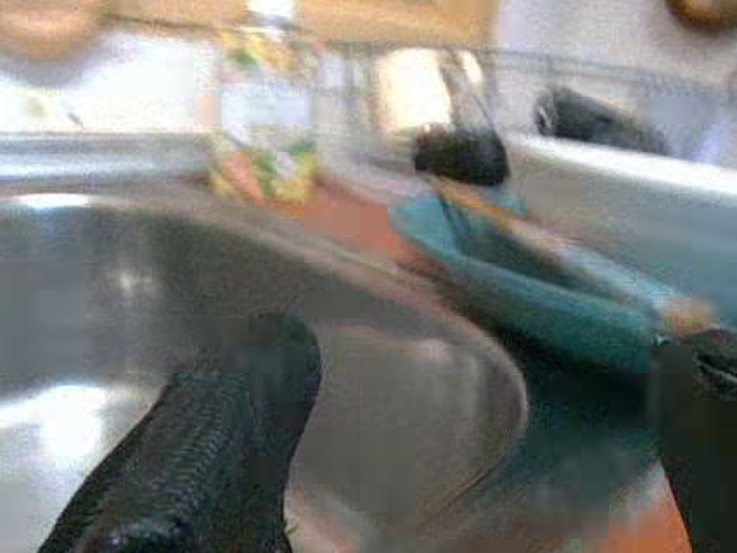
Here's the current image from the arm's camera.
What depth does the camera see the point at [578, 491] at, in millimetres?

Approximately 183 mm.

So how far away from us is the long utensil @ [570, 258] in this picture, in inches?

It's roughly 10.5 in from the lens.

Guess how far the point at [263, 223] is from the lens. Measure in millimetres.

About 451 mm.

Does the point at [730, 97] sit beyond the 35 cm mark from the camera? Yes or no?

yes

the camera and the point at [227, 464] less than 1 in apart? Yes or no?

no

